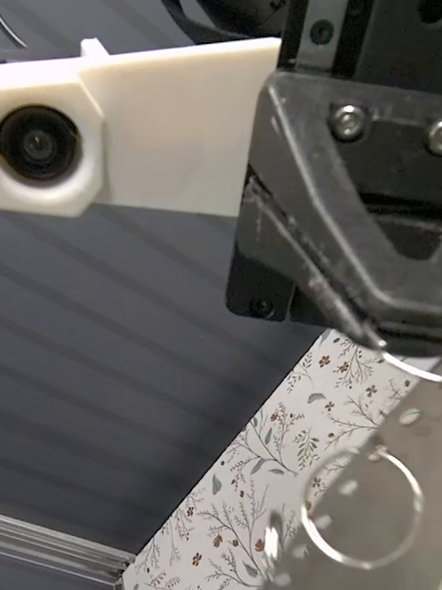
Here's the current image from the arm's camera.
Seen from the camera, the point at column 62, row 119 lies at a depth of 15.6 cm.
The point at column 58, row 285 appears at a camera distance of 66.3 cm.
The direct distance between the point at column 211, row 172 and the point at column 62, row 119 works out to 4.7 cm.
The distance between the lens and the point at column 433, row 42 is 15.3 cm.
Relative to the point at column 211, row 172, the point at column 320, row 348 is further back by 52.3 cm.
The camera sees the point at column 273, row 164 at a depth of 14.3 cm.
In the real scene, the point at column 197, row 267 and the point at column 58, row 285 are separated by 15.9 cm, point to point.
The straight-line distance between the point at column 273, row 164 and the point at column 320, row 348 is 58.3 cm.
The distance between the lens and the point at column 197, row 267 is 70.7 cm.
